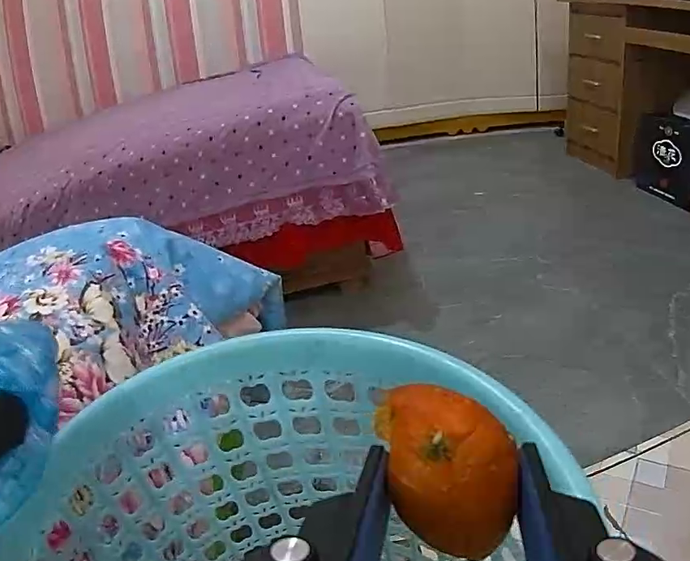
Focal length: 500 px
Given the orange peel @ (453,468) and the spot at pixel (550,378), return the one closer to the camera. orange peel @ (453,468)
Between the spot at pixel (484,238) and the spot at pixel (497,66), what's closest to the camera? spot at pixel (484,238)
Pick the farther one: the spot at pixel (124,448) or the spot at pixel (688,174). spot at pixel (688,174)
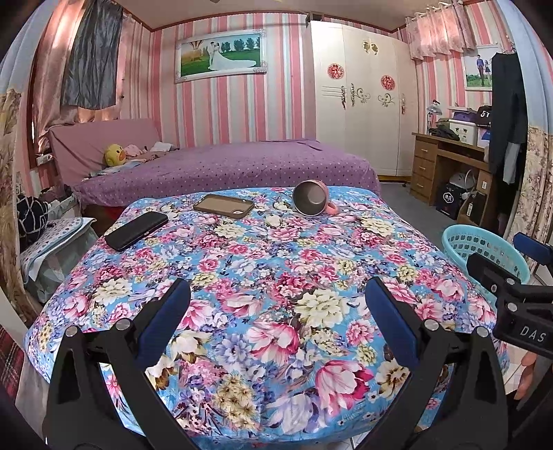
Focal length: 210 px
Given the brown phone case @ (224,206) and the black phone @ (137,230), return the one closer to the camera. black phone
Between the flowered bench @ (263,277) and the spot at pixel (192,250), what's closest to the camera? flowered bench @ (263,277)
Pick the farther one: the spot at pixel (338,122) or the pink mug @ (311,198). spot at pixel (338,122)
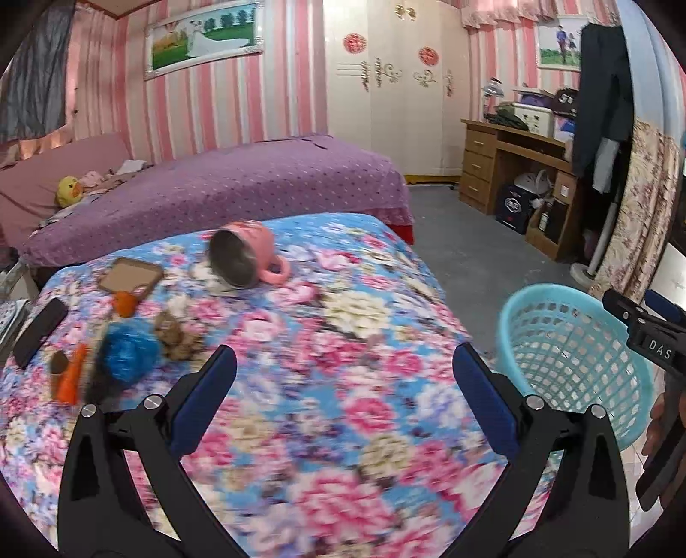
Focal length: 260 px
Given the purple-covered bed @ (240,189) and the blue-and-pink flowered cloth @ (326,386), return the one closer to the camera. blue-and-pink flowered cloth
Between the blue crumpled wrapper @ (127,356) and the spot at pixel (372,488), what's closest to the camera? spot at pixel (372,488)
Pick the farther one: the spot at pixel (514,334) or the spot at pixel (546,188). spot at pixel (546,188)
